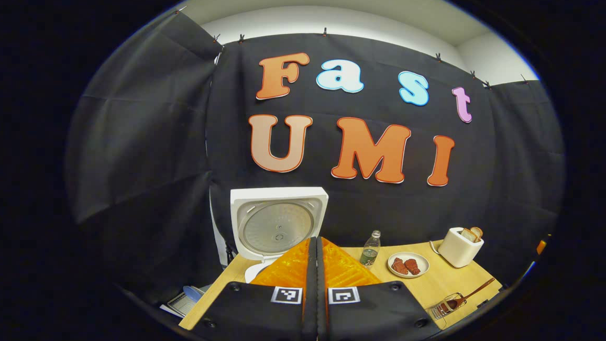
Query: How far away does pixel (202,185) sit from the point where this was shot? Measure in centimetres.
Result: 81.4cm
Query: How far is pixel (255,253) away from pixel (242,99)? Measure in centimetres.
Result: 80.2cm
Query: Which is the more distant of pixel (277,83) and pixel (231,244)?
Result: Pixel (231,244)
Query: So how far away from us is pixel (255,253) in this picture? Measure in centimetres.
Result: 36.4cm
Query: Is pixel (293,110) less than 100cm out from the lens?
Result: Yes
